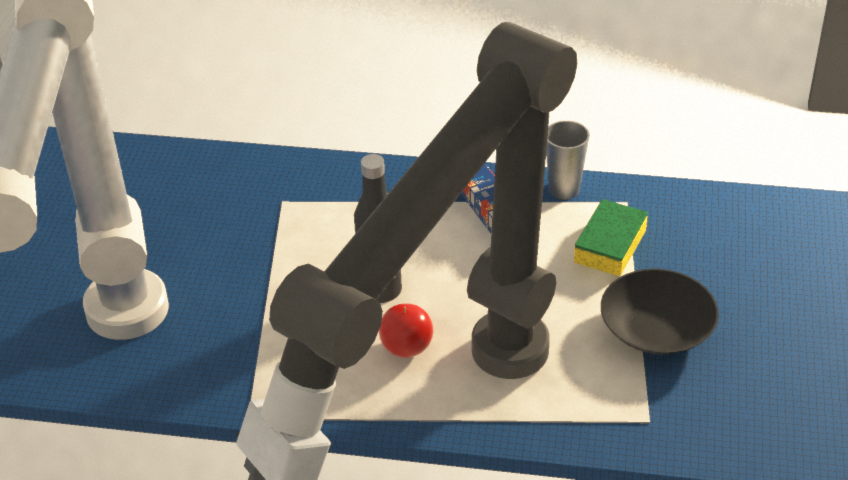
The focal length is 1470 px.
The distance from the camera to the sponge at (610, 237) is 2.07 m.
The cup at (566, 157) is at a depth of 2.13 m.
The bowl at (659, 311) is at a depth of 2.01 m.
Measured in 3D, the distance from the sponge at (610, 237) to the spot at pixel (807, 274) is 0.28 m.
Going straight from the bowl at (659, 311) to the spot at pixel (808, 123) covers 1.41 m.
